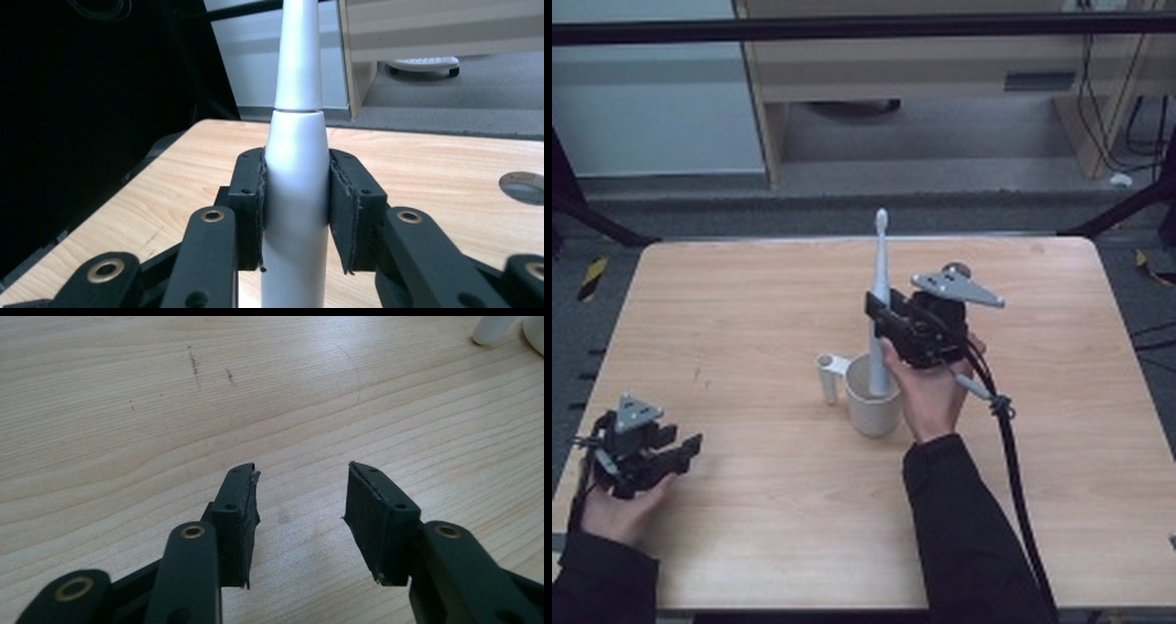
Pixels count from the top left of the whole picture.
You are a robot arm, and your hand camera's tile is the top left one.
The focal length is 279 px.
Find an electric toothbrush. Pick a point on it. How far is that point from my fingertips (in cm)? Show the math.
Where the fingertips would meet: at (293, 175), depth ≈ 11.2 cm
Electric toothbrush: at (295, 186), depth ≈ 9.0 cm
Forward = object depth − fingertip depth = 9.0 − 11.2 = -2.2 cm
Right of the fingertips ≈ -0.1 cm
Down from the fingertips ≈ 0.2 cm
Straight-line distance = √(forward² + right² + down²) = √((-2.2)² + (-0.1)² + 0.2²) = 2.2 cm
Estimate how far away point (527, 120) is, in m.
1.155
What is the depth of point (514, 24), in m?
0.975
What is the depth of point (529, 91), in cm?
129.3
